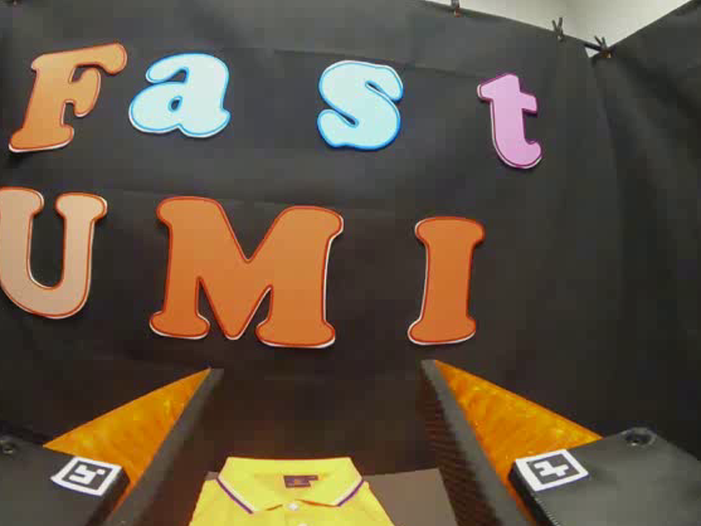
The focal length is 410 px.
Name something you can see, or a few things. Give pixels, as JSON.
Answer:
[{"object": "collar", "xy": [290, 485]}]

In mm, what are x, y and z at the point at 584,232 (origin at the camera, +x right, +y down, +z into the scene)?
(630, -67, 959)

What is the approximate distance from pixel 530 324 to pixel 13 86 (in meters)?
1.56

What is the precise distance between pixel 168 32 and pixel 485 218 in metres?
0.99

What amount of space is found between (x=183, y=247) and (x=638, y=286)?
1.17 meters

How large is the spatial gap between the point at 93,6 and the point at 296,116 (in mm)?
805

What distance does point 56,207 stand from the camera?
73.7 centimetres

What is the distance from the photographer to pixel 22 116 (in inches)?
28.67

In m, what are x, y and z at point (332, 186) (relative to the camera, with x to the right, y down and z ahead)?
(-0.037, -0.185, 0.848)

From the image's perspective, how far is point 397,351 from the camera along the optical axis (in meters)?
0.84

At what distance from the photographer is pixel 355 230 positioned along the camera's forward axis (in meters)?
0.85

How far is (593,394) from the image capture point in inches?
36.40

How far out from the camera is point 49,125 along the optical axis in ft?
2.45

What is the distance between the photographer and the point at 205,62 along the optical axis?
829mm

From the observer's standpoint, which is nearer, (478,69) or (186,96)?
(186,96)

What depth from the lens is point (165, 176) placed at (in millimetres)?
789

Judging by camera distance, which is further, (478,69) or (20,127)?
(478,69)
